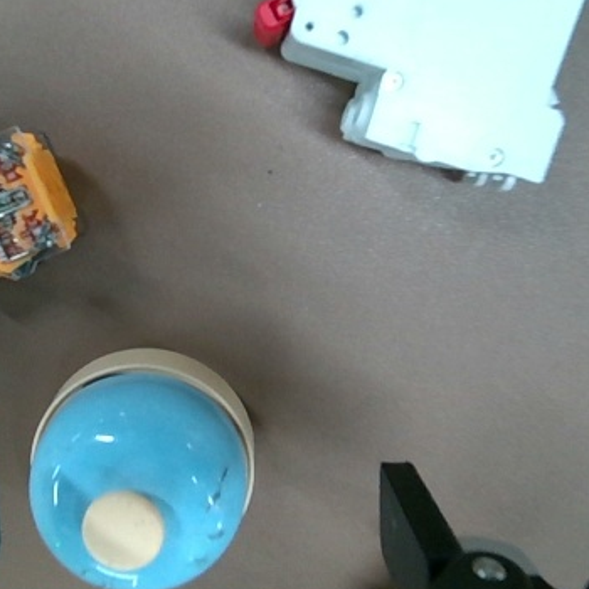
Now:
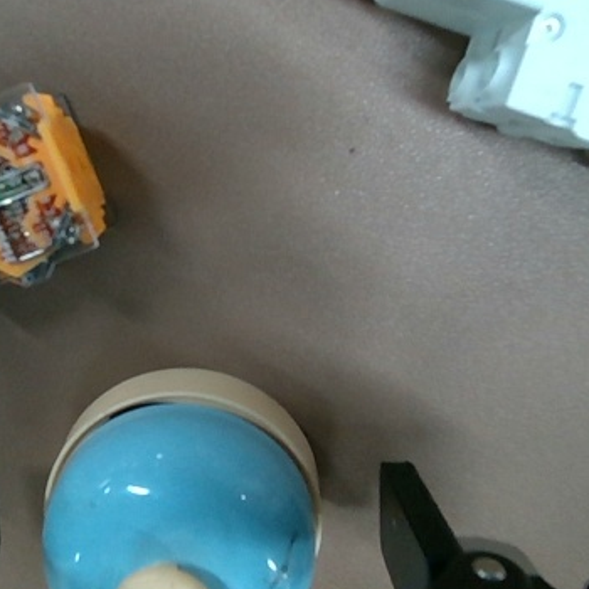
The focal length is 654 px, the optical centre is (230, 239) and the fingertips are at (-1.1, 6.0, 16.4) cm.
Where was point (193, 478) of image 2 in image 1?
[147, 429]
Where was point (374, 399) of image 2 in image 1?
[295, 369]
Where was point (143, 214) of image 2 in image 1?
[107, 224]
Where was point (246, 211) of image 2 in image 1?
[188, 220]
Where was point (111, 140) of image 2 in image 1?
[81, 167]
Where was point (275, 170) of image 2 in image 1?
[210, 188]
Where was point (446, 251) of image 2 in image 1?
[347, 249]
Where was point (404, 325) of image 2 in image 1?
[317, 309]
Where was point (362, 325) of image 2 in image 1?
[284, 310]
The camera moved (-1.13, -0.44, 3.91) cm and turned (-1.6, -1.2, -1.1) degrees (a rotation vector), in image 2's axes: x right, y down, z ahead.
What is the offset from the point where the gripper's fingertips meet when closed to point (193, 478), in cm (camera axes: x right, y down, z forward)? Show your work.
Match in image 1: (147, 429)
Lens distortion: small
Without the rotation = (147, 429) rotated by (1.6, 1.2, 1.1) degrees = (158, 407)
Shift in y = 407 − 478 = -71 px
Pixels from centre = 407 − 239 = 168 px
Depth = (focal length × move down − pixels from centre × move ahead) / shift = (654 × (-0.44) − 168 × 3.91) / (-71) = (-287.76 − 656.88) / (-71) = -944.64 / (-71) = 13.3 cm
Right of the camera = (x − centre x) × depth / focal length = (193 − 230) × 13.3 / 654 = -0.8 cm
Down from the camera = (y − centre y) × depth / focal length = (478 − 239) × 13.3 / 654 = 4.9 cm
Offset = (right, down, depth) − fingertips = (-0.8, 4.9, 13.3) − (-1.1, 6.0, 16.4) = (0.3, -1.1, -3.1) cm
If I closed now, would that point be between the fingertips? maybe
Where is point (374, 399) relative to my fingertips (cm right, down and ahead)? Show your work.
Match in image 1: (295, 369)
Lens distortion: small
Without the rotation = (295, 369) rotated by (1.6, 1.2, 1.1) degrees = (306, 352)
Shift in x = 306 − 374 = -68 px
Pixels from centre = 306 − 230 = 76 px
Depth = (focal length × move right − pixels from centre × move ahead) / shift = (654 × (-1.13) − 76 × 3.91) / (-68) = (-739.02 − 297.16) / (-68) = -1036.18 / (-68) = 15.2 cm
Right of the camera = (x − centre x) × depth / focal length = (374 − 230) × 15.2 / 654 = 3.3 cm
Down from the camera = (y − centre y) × depth / focal length = (399 − 239) × 15.2 / 654 = 3.7 cm
Offset = (right, down, depth) − fingertips = (3.3, 3.7, 15.2) − (-1.1, 6.0, 16.4) = (4.4, -2.3, -1.2) cm
If I closed now, would that point be between the fingertips? no
